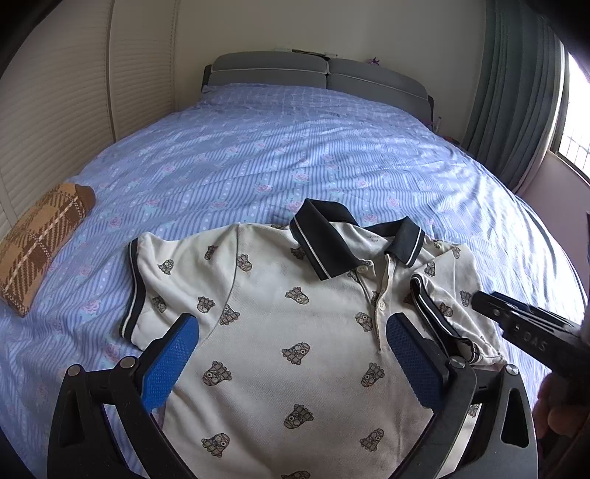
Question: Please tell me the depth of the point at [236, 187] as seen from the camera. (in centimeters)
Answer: Approximately 31.1 cm.

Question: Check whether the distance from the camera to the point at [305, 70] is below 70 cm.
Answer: No.

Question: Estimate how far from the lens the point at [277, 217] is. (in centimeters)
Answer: Approximately 27.2 cm.

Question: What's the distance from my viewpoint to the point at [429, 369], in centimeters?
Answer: Approximately 6.3 cm.

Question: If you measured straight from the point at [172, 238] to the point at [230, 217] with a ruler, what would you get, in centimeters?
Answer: Approximately 7.5 cm.

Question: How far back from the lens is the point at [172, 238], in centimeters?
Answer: Approximately 23.8 cm.

